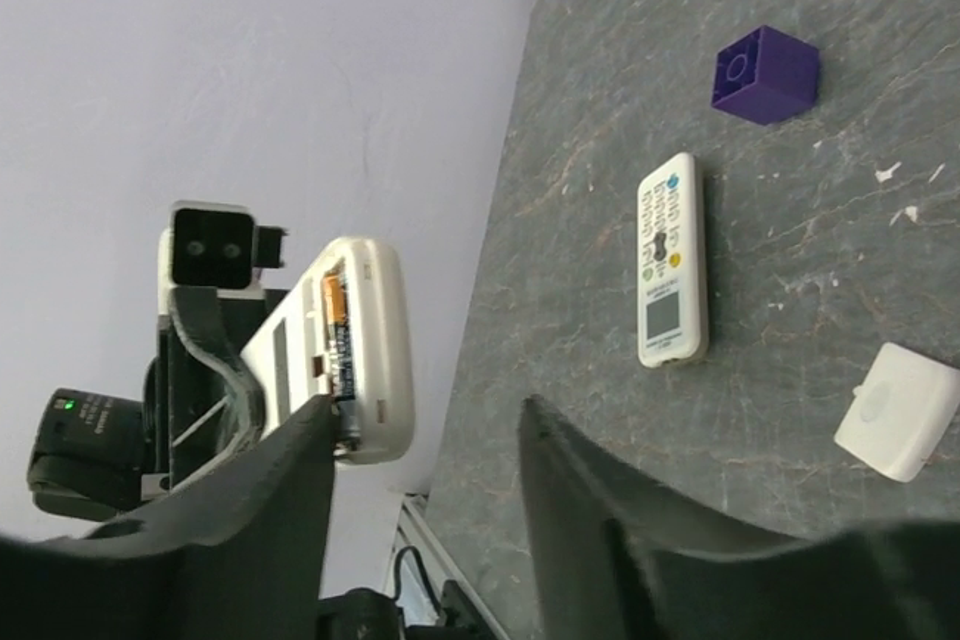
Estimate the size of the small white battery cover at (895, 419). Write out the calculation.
True size: about 4.8 cm
Edges: (872, 467), (926, 359)
Size in pixels = sqrt((926 - 872)^2 + (467 - 359)^2) = 121 px
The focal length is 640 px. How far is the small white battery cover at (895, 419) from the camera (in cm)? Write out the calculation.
Depth = focal length * true size / size in pixels = 640 * 4.8 / 121 = 25.4 cm
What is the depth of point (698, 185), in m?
0.383
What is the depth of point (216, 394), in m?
0.267
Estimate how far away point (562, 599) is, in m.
0.100
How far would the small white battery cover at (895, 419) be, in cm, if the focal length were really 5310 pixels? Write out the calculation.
Depth = focal length * true size / size in pixels = 5310 * 4.8 / 121 = 210.6 cm
